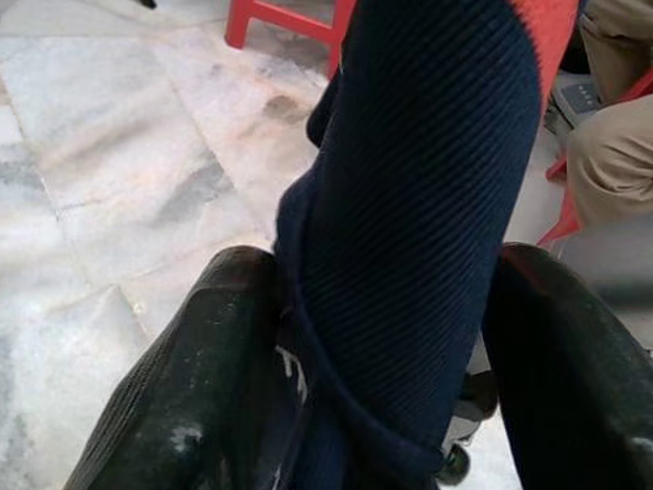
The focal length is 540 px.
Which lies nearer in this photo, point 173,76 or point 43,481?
point 43,481

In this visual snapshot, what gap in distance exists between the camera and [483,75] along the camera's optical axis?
59 millimetres

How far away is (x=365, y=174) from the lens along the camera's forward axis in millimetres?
66

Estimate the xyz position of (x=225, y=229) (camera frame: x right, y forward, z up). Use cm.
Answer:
(-18.9, 99.9, 3.0)

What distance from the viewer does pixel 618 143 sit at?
2.832 feet

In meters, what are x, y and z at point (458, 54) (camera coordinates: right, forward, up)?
(0.015, 0.059, 0.022)

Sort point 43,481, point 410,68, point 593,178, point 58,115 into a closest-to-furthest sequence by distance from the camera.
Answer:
point 410,68, point 43,481, point 593,178, point 58,115

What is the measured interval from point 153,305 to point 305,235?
2.857 ft

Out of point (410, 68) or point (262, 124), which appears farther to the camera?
point (262, 124)

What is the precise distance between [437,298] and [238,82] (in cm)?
124.7

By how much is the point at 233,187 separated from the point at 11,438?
1.831ft

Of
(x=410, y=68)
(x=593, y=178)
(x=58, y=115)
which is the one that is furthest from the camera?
(x=58, y=115)

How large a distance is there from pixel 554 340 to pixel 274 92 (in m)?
1.236

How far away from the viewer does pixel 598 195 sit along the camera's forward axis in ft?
3.004

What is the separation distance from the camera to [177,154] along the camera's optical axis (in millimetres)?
1077

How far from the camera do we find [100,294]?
88.6cm

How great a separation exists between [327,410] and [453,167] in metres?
0.037

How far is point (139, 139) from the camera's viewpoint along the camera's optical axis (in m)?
1.081

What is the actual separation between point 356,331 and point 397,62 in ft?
0.114

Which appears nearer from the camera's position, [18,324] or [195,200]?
[18,324]

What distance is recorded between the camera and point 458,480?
0.805 m

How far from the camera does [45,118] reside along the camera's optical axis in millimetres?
1067

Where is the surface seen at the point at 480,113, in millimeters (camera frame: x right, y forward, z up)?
(18, 61, 15)
